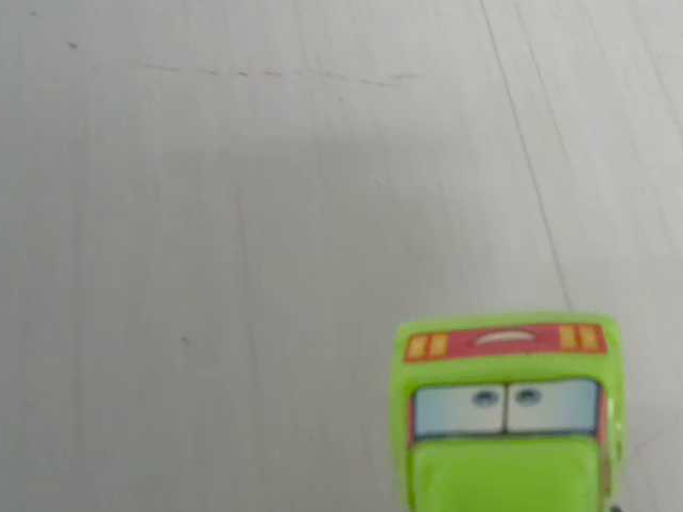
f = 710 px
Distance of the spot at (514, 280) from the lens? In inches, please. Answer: 5 in
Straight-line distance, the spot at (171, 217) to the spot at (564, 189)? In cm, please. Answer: 7 cm
